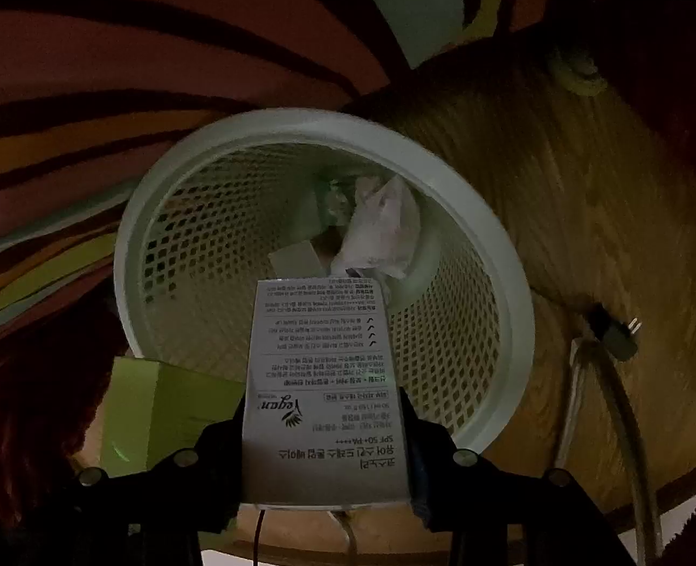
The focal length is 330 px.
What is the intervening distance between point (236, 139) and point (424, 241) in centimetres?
26.6

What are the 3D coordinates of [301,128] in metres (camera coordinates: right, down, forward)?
(-0.017, -0.062, 0.121)

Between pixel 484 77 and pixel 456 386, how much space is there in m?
0.299

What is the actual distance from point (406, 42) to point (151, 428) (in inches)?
7.56

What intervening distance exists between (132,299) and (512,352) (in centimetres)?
22.5

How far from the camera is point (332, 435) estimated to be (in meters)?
0.087

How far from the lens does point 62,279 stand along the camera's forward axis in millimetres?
165

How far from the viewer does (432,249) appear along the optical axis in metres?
0.353

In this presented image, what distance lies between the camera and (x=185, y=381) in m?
0.120

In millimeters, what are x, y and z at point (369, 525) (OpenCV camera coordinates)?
(60, 565, 629)

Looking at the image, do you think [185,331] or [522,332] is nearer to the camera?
[522,332]

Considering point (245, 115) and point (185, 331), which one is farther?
point (185, 331)

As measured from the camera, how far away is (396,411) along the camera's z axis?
0.304ft

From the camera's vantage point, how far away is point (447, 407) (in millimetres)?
208

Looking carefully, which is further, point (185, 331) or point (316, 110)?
point (185, 331)

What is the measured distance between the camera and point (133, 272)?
17.5 centimetres

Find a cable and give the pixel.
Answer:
(612, 335)

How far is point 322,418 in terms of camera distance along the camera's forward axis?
0.091 m
